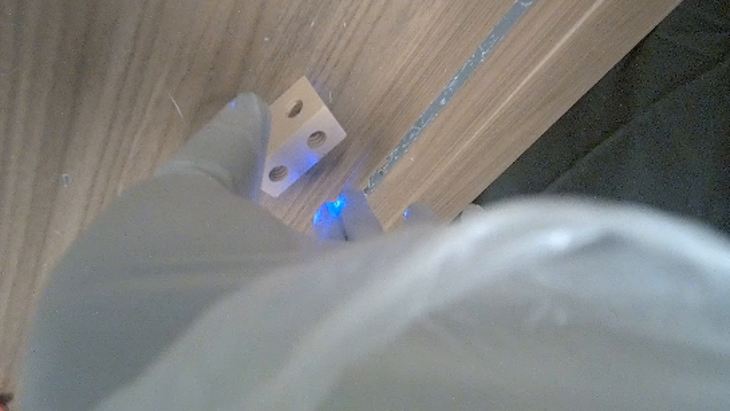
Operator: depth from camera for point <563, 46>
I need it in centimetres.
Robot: Approximately 30.1 cm.
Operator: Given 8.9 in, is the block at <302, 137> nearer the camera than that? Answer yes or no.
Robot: Yes.
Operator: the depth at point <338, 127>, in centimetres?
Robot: Point <338, 127> sits about 17.3 cm away.
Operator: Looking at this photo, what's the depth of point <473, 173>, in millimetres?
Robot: The camera is 414 mm from point <473, 173>.
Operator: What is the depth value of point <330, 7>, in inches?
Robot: It's 6.0 in away.
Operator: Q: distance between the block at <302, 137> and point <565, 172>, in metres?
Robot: It comes to 0.418 m.
